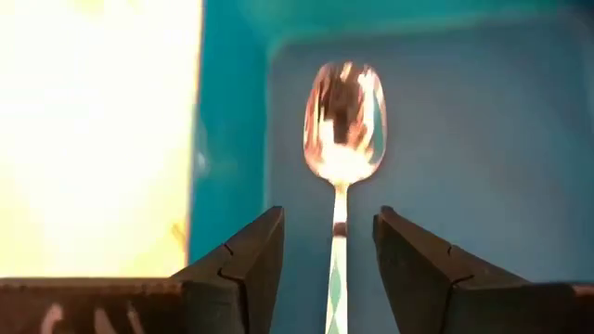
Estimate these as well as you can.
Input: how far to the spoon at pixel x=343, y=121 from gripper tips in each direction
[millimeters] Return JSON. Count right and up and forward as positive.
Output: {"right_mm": 10, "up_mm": 27, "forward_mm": 47}
